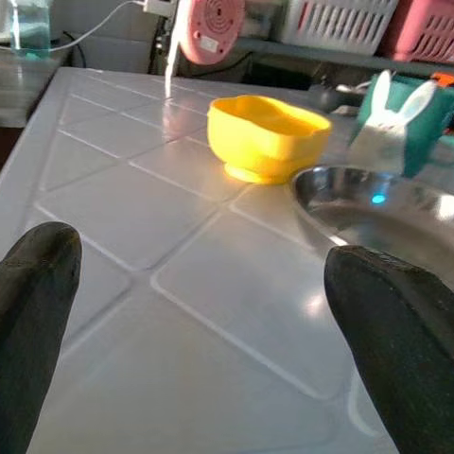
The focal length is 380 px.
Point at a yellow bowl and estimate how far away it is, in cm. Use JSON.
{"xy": [266, 137], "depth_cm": 28.5}
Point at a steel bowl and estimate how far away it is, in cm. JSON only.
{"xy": [426, 226], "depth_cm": 29.0}
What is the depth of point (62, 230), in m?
0.093
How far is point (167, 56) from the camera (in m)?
0.742
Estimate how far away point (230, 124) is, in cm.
30.9
